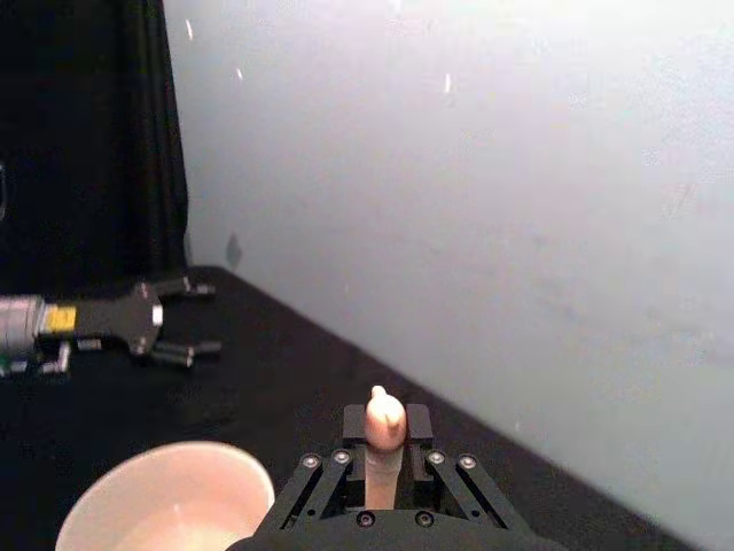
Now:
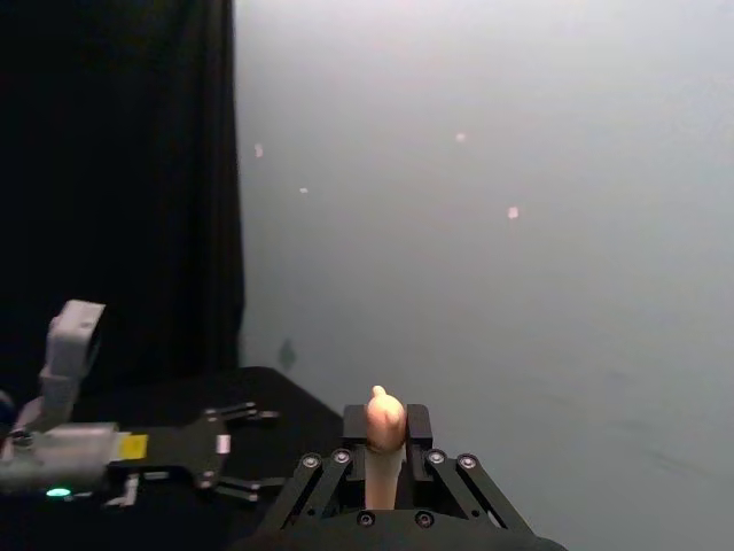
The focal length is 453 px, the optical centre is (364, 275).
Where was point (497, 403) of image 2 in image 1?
[430, 280]
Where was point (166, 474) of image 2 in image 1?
[98, 342]
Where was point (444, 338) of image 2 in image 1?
[383, 220]
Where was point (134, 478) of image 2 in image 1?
[66, 345]
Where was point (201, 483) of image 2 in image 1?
[134, 349]
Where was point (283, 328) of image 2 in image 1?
[229, 224]
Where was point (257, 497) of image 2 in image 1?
[194, 362]
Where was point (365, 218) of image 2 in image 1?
[304, 100]
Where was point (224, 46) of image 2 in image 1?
out of view
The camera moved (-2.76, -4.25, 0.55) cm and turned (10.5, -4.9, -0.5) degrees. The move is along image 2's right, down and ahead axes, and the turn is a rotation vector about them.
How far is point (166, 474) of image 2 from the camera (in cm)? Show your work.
Match in image 1: (98, 342)
Lens distortion: small
With the camera's turn undone = (98, 342) rotated by (-10.5, 4.9, 0.5) degrees = (137, 423)
Shift in y = 423 - 474 = -51 px
Pixels from centre = 423 - 275 = 148 px
Depth = (focal length × move down - pixels from centre × move ahead) / shift = (453 × (-4.25) - 148 × 0.55) / (-51) = (-1925.25 - 81.4) / (-51) = -2006.65 / (-51) = 39.3 cm
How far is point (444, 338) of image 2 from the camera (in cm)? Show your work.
Match in image 1: (383, 220)
Lens distortion: small
With the camera's turn undone = (383, 220) rotated by (-10.5, 4.9, 0.5) degrees = (422, 304)
Shift in y = 304 - 338 = -34 px
Pixels from centre = 304 - 275 = 29 px
Depth = (focal length × move down - pixels from centre × move ahead) / shift = (453 × (-4.25) - 29 × 0.55) / (-34) = (-1925.25 - 15.95) / (-34) = -1941.2 / (-34) = 57.1 cm
